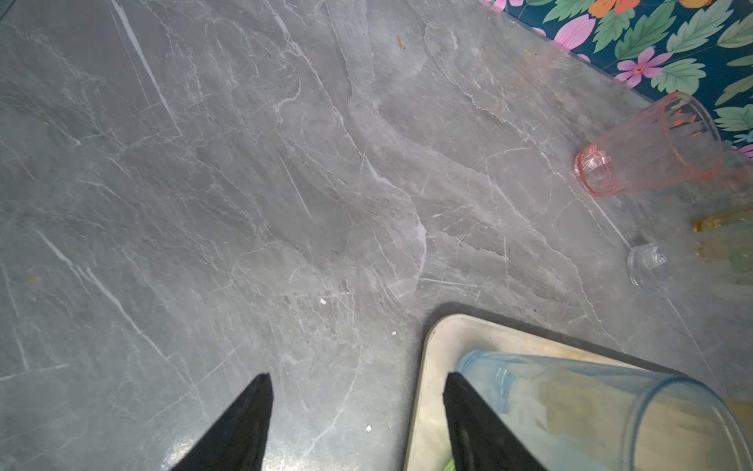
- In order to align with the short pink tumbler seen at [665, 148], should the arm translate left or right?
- right
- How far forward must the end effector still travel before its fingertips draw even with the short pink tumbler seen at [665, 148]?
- 19.2 cm
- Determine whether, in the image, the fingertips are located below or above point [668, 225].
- below
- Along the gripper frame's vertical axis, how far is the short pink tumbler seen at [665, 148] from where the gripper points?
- up: 4.7 cm
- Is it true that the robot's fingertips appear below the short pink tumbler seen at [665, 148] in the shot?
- yes
